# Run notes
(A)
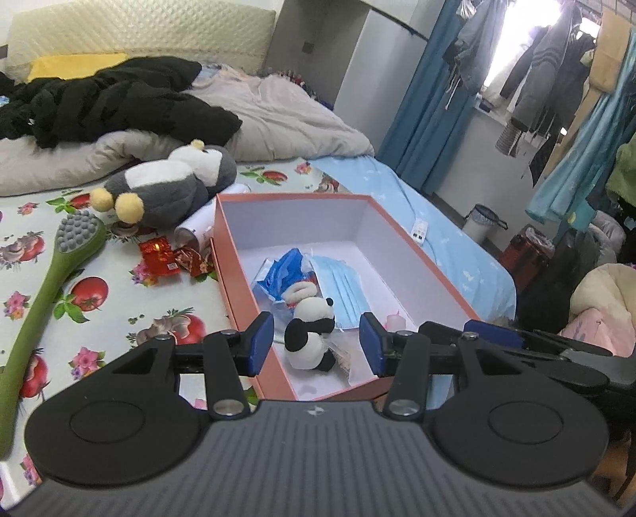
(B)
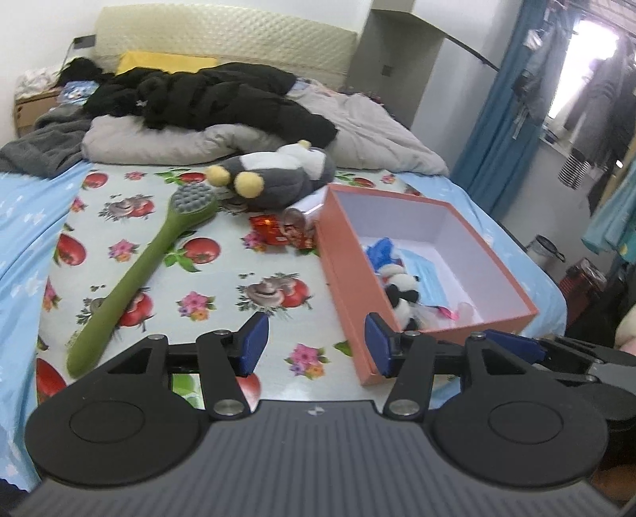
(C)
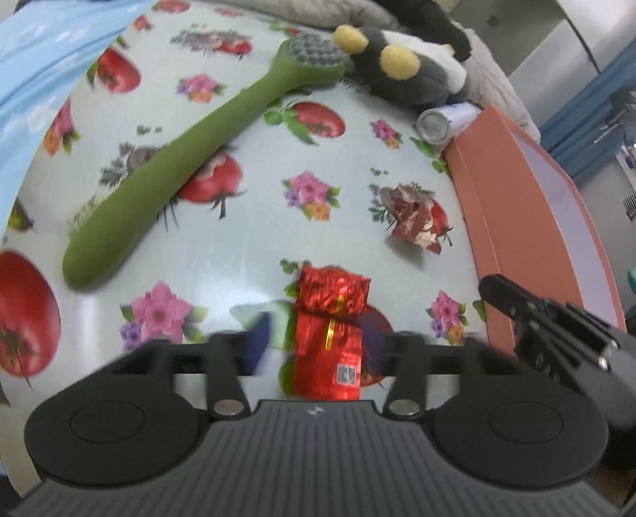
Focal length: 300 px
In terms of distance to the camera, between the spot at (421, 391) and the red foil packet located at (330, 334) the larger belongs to the red foil packet located at (330, 334).
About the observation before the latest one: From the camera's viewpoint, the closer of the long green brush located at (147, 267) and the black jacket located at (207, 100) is the long green brush.
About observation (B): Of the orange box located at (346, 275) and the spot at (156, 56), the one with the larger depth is the spot at (156, 56).
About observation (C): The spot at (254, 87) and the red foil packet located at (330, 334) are 25.7 centimetres apart.
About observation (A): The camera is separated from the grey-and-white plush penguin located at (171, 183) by 45.7 centimetres.
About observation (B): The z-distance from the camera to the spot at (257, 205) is 62.0 centimetres.
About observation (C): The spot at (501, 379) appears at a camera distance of 6.1 centimetres.
